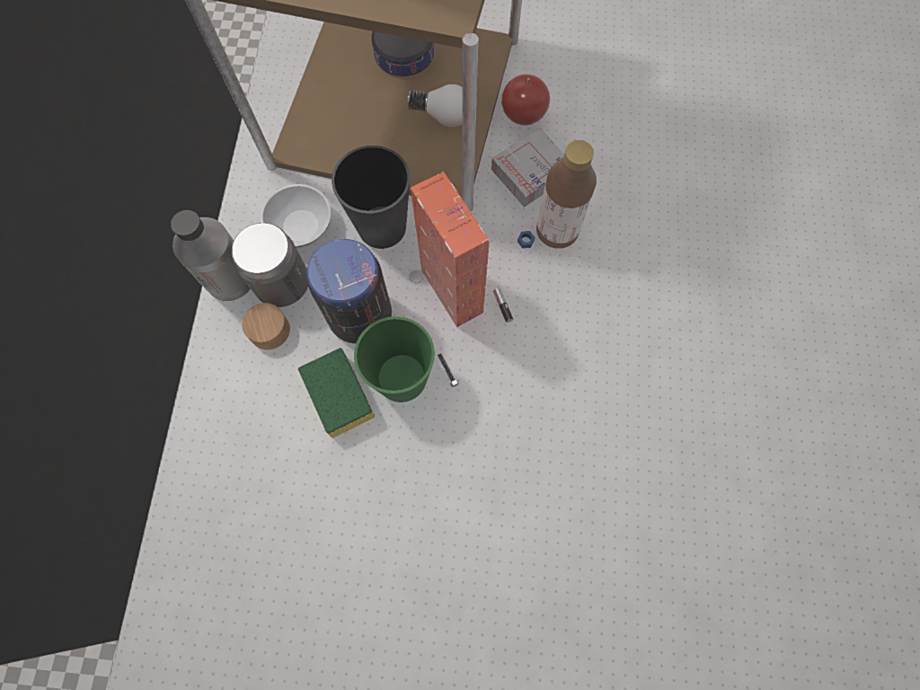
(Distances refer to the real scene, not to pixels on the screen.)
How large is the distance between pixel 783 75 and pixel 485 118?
432 mm

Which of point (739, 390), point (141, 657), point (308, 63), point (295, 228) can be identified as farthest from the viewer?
point (308, 63)

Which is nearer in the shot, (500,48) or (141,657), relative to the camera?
(141,657)

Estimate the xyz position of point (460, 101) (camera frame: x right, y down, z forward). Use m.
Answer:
(0.001, -0.312, 0.843)

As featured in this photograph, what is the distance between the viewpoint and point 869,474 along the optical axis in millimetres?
750

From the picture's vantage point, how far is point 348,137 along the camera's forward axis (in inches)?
34.79

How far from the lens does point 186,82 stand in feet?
4.630

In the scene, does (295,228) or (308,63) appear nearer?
(295,228)

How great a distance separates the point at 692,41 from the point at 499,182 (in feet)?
1.204

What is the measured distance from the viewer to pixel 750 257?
0.839 meters

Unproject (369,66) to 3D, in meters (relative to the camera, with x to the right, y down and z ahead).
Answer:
(-0.127, -0.390, 0.921)

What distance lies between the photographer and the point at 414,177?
2.832 ft

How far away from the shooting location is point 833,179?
2.871ft

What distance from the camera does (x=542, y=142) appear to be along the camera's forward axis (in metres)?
0.863

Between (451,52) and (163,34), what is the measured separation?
715 mm

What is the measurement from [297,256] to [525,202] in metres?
0.298

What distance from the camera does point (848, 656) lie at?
27.15 inches
